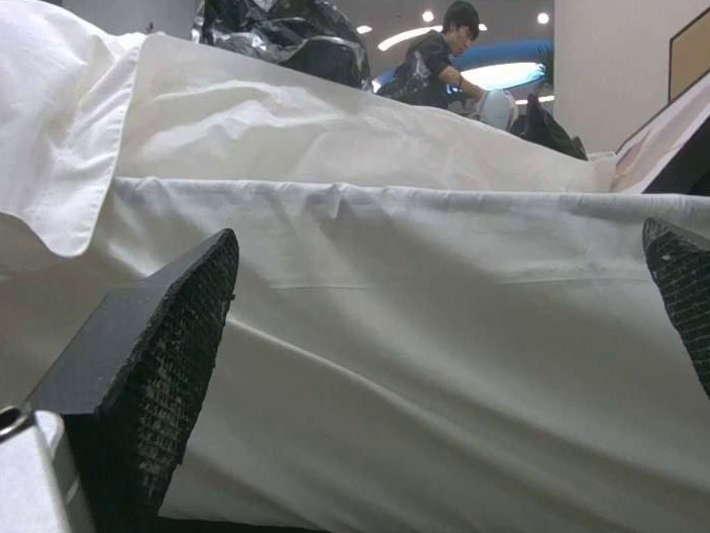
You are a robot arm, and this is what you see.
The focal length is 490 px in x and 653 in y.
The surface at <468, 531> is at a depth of 0.324 m.
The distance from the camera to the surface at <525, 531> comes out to 0.316 m.
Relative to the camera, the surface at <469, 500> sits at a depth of 0.323 m.
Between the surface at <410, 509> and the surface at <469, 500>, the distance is 0.039 m.
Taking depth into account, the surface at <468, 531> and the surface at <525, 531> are 0.037 m apart.
